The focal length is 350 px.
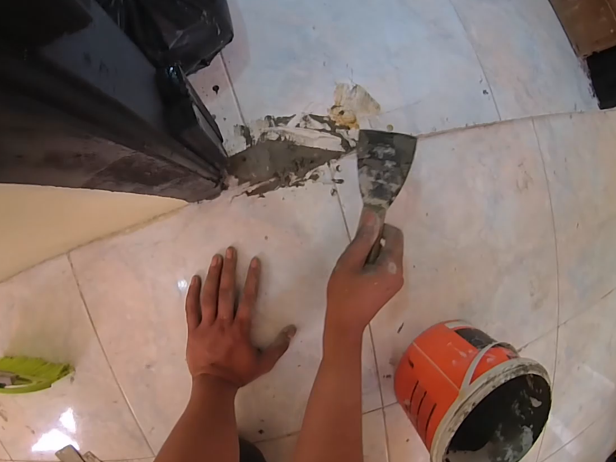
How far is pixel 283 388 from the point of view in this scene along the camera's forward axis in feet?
1.558

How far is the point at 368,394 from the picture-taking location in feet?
1.622

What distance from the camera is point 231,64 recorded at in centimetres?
42.2

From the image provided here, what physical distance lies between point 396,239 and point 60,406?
0.598 metres

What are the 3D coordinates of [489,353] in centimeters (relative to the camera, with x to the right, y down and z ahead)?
(23.1, 13.9, 36.5)

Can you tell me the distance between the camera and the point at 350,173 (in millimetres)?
470

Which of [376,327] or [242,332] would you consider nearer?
[242,332]

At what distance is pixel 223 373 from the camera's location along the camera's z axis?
1.357 ft

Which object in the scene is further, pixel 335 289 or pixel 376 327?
pixel 376 327

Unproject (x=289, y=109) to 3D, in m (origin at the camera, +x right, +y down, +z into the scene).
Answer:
(-0.020, -0.160, 0.438)

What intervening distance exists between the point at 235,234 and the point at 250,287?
73 mm

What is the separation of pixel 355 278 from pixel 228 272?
17.0 centimetres

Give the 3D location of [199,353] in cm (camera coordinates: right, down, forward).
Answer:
(-14.2, 16.4, 42.5)

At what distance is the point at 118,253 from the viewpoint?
0.432 metres

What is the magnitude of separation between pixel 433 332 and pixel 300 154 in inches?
12.57

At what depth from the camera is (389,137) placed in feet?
1.333

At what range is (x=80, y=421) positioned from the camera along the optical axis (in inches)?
17.16

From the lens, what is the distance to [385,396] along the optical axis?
498 millimetres

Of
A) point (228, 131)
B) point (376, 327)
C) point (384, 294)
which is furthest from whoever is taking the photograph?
point (376, 327)

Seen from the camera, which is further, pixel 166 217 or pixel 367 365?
pixel 367 365

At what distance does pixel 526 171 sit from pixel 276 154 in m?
0.421

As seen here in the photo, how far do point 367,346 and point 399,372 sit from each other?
0.231ft

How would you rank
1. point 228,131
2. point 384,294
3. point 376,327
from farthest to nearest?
point 376,327 → point 228,131 → point 384,294
